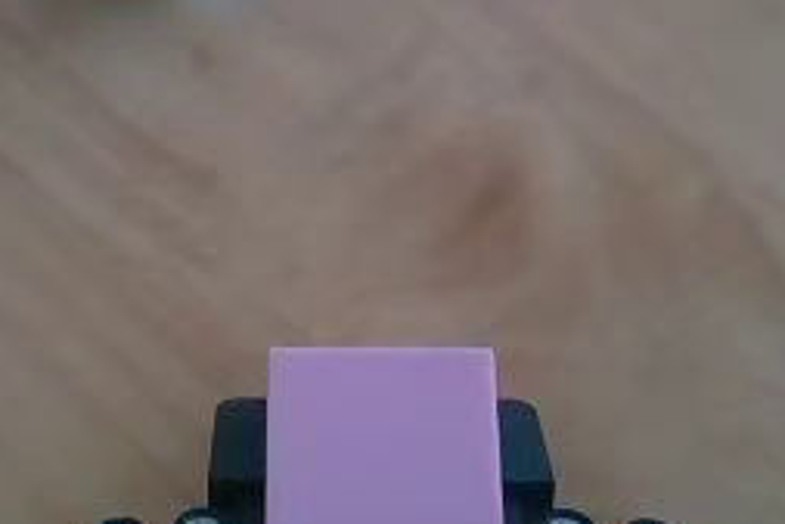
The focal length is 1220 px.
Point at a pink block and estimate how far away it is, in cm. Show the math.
Location: (383, 432)
Edges: (268, 468), (497, 468)
Size in pixels = 497 − 268 = 229 px
Actual size ≈ 2.9 cm
Distance = focal length × actual size ÷ size in pixels = 1220 × 2.9 ÷ 229 = 15.4 cm
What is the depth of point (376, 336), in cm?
19.2
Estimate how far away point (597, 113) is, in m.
0.21
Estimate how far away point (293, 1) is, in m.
0.22
